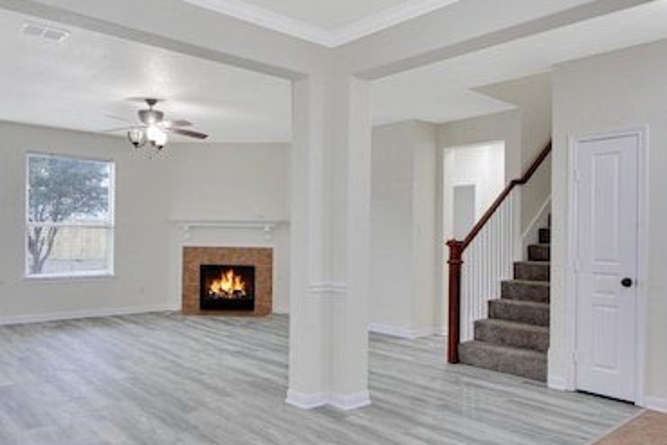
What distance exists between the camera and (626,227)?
14.4 feet

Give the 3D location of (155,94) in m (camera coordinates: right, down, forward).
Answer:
(-1.97, -1.43, 6.14)

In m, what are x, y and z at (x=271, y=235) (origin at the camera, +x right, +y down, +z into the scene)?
(-1.06, 0.22, 9.39)

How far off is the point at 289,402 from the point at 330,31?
2.89 m

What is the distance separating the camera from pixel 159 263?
30.4 ft

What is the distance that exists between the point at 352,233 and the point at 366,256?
0.25 m

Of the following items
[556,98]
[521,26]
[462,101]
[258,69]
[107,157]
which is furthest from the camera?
[107,157]

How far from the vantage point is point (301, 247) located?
4.26 m

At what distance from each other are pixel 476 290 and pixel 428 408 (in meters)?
2.12

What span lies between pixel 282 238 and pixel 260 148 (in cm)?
159

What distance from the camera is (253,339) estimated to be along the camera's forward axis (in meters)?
6.87

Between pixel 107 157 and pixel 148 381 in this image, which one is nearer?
pixel 148 381

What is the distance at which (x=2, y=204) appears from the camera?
7.77m

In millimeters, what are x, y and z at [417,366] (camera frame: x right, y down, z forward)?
(853, 1461, 5486)

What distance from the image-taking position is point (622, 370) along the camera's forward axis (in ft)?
14.3

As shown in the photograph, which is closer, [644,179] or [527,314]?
[644,179]

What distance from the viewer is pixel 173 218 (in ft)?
30.8

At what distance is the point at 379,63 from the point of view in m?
3.92

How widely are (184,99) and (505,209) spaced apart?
12.8 ft

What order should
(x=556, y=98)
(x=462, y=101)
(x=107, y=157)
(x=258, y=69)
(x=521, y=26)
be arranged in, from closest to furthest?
(x=521, y=26)
(x=258, y=69)
(x=556, y=98)
(x=462, y=101)
(x=107, y=157)

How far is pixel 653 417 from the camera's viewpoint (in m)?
4.02

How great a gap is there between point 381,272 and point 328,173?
3253mm

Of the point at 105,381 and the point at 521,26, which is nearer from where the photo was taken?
the point at 521,26
